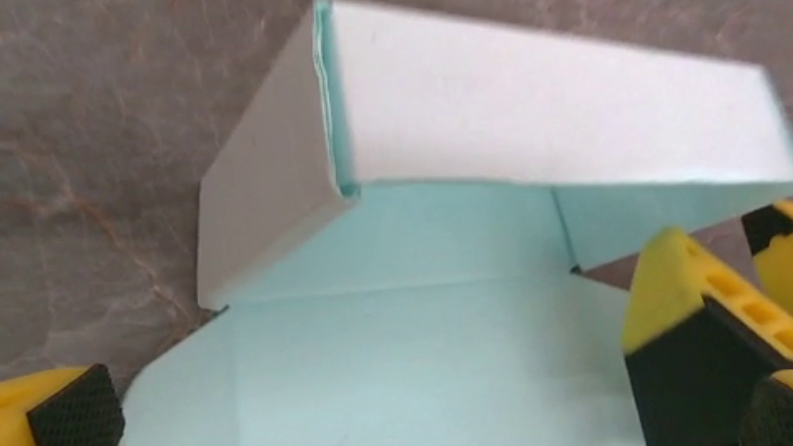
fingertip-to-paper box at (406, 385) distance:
0.132 m
